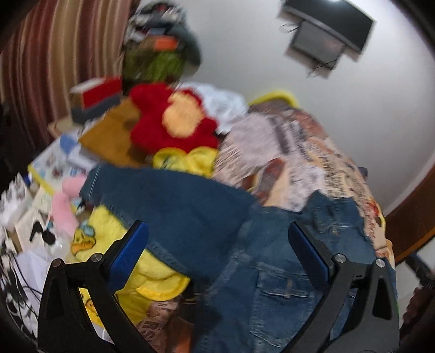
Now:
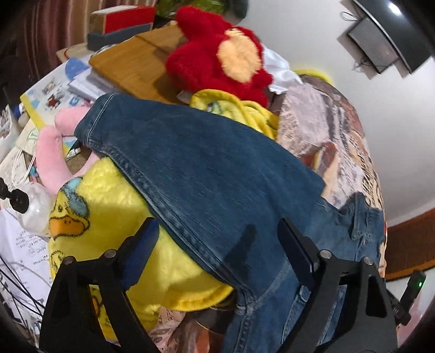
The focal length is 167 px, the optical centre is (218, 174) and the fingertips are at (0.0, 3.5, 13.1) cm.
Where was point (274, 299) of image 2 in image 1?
[227, 289]
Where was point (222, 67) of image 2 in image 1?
[167, 131]
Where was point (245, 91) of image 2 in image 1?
[192, 141]
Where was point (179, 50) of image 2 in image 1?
[137, 125]
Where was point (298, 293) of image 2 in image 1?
[257, 286]
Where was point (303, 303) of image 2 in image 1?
[269, 296]
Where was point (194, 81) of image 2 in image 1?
[152, 146]
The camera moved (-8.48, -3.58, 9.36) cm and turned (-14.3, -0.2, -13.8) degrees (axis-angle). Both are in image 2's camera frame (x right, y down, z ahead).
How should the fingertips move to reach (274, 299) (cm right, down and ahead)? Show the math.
In image 1: (227, 289)
Lens distortion: too large to triangulate
Estimated depth ≈ 14.7 cm
Right of the camera ≈ 6.5 cm
Down from the camera ≈ 14.6 cm
From the fingertips = (right, down, depth) - fingertips = (6.5, 14.6, 14.7) - (0.0, 3.5, 13.1) = (6.5, 11.1, 1.6) cm
Would closing now pinch that exact spot? no
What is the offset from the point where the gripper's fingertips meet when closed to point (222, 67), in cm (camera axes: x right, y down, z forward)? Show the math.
In image 1: (167, 131)
Lens distortion: too large to triangulate
Estimated depth ≈ 24.8 cm
Right of the camera ≈ 0.7 cm
Down from the camera ≈ -18.8 cm
From the fingertips = (right, down, depth) - fingertips = (0.7, -18.8, 24.8) - (0.0, 3.5, 13.1) = (0.7, -22.3, 11.7) cm
Would closing now pinch that exact spot? no
